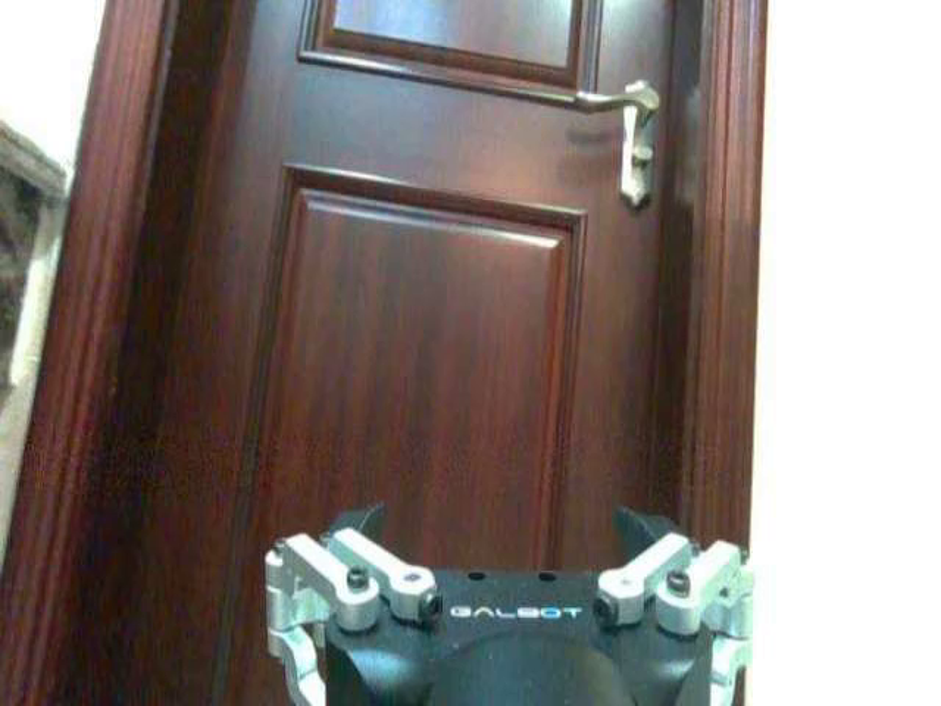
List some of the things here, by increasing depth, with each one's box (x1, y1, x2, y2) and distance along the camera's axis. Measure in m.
1. brown wooden door: [128, 0, 673, 705], 0.676 m
2. silver door handle: [570, 81, 660, 209], 0.695 m

